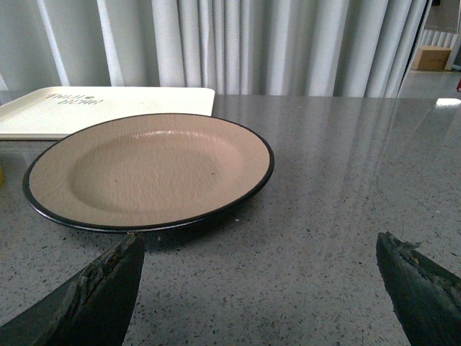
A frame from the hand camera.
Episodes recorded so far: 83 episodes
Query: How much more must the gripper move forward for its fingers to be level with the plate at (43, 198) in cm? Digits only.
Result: 10.3
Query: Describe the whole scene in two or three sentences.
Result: A pinkish-beige oval plate with a dark rim sits on a grey speckled tabletop, with a flat cream-coloured board behind it. White curtains hang in the background, and two dark gripper fingers reach in from the lower corners. Most of the right side of the table is clear.
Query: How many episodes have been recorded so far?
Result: So far, 83 episodes have been recorded.
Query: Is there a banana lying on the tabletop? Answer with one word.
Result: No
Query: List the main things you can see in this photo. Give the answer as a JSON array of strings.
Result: ["pinkish-beige plate with a dark rim", "flat cream-coloured board with writing", "grey speckled tabletop", "white curtain", "two dark gripper fingers"]
